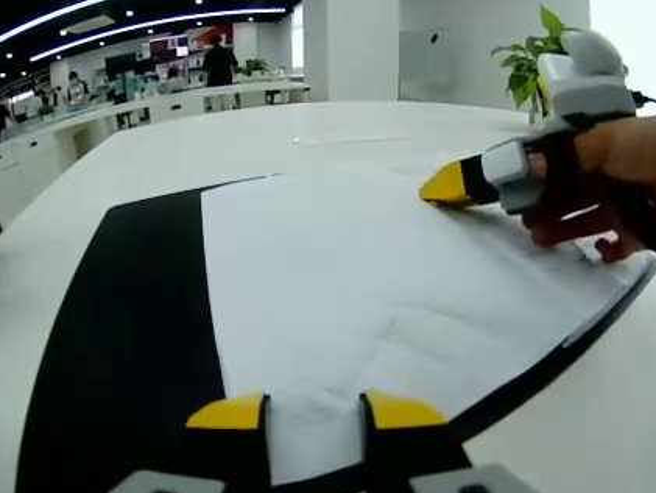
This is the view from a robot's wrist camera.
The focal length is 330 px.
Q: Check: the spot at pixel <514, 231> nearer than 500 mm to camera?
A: yes
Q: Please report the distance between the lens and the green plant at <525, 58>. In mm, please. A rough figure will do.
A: 685
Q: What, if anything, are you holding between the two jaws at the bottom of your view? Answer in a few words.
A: Nothing clearly gripped
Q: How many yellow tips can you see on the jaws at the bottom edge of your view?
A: There are two yellow tips at the bottom edge.
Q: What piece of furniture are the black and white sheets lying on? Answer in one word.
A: Table
